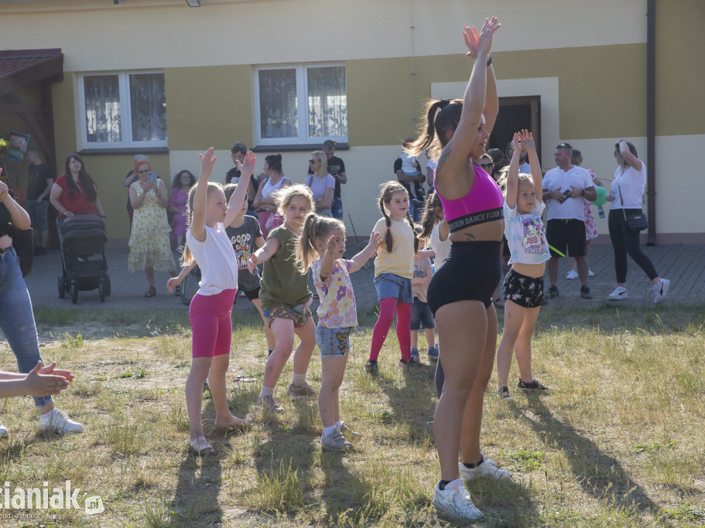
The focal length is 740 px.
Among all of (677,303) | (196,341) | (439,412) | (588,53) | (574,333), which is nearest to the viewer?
(439,412)

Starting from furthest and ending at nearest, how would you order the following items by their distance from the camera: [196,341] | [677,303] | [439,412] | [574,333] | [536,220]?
[677,303] > [574,333] > [536,220] > [196,341] > [439,412]

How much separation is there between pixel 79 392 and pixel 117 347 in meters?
1.63

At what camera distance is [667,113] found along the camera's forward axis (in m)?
13.7

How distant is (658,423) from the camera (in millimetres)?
4806

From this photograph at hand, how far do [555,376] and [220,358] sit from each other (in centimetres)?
277

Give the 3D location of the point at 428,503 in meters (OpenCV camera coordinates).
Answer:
(0.38, 1.20, 3.71)

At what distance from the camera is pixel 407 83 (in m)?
14.5

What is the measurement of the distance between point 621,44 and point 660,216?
10.8ft

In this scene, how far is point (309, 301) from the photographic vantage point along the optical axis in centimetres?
560

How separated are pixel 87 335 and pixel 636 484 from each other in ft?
20.3

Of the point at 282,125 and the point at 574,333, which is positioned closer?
the point at 574,333

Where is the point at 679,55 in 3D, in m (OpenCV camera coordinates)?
(5.93, -3.79, 13.53)

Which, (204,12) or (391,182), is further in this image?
(204,12)

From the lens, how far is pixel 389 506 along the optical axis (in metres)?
3.67

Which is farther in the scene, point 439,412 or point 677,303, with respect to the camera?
point 677,303

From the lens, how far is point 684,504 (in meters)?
3.62

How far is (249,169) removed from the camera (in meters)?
4.92

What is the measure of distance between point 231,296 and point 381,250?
1.77 metres

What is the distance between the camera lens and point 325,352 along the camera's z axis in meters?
4.59

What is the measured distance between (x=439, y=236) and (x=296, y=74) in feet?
33.7

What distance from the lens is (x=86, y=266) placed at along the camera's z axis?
9987 millimetres

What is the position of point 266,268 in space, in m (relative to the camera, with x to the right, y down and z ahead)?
(-0.64, 0.03, 5.46)
